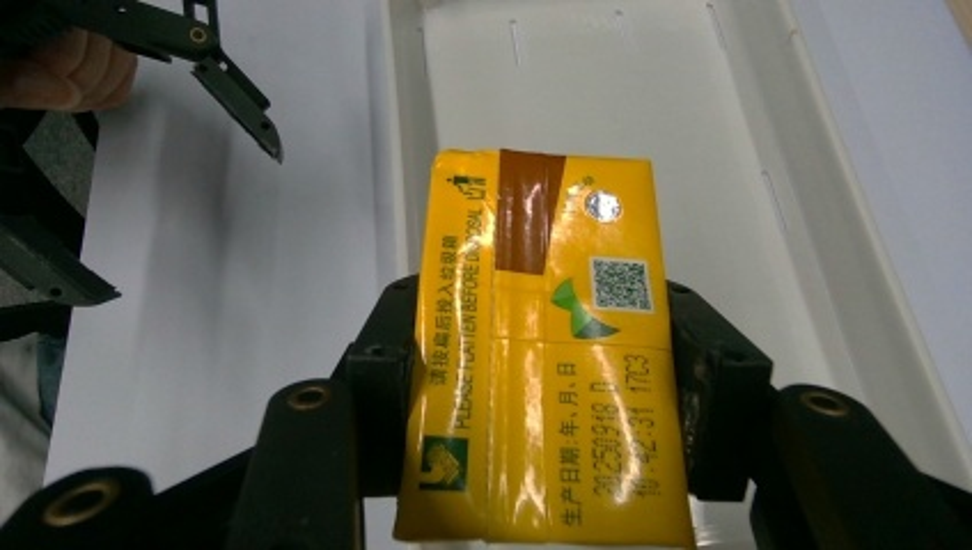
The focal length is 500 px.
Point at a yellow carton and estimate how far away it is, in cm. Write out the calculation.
Pixel: (544, 452)
Edges: (418, 344), (670, 351)
Apparent size = √((670 - 418)² + (351 - 344)²) = 252 px
Physical size ≈ 4.0 cm
Depth = focal length · physical size / apparent size = 500 · 4.0 / 252 = 7.9 cm
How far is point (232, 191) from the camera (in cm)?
26.5
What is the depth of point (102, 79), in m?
0.218
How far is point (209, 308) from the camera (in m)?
0.244
